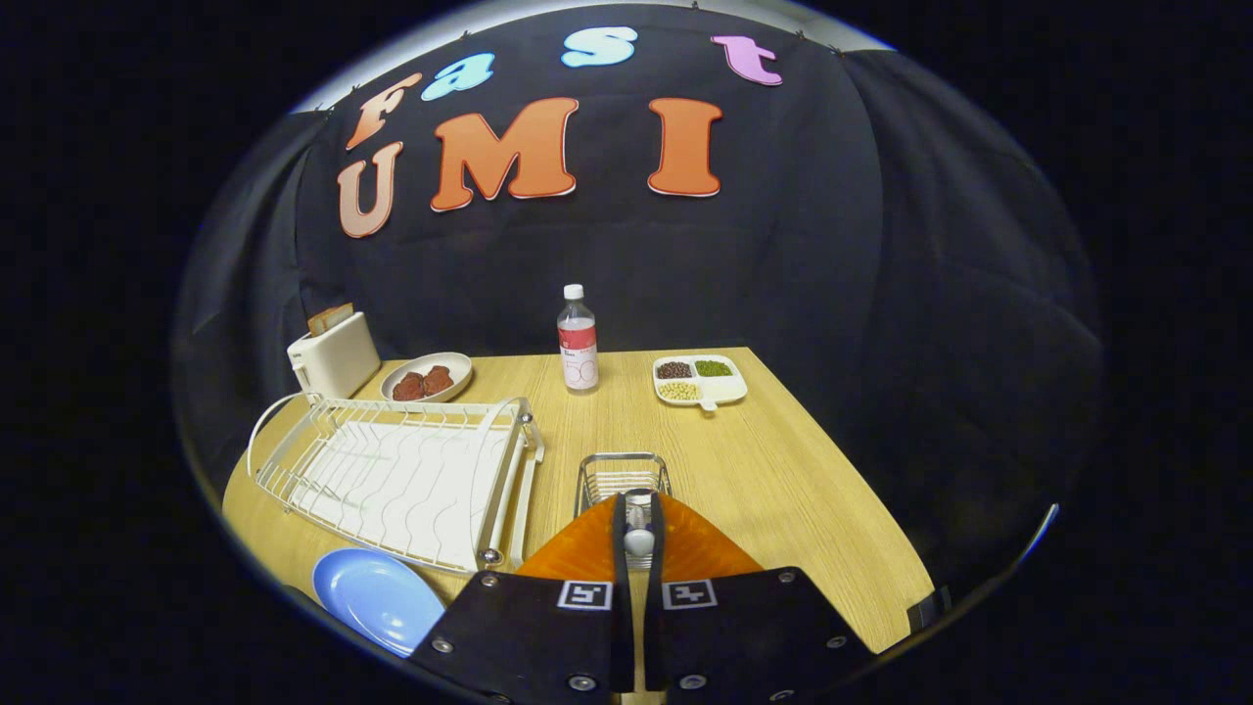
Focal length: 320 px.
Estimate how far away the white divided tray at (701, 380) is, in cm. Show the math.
Actual size ≈ 15.3 cm
Edges: (653, 383), (745, 383)
Size in pixels = 745 − 653 = 92 px
Depth = focal length × actual size / size in pixels = 320 × 15.3 / 92 = 53.2 cm
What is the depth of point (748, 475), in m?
0.337
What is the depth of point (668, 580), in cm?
7.3
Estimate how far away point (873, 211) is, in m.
0.543
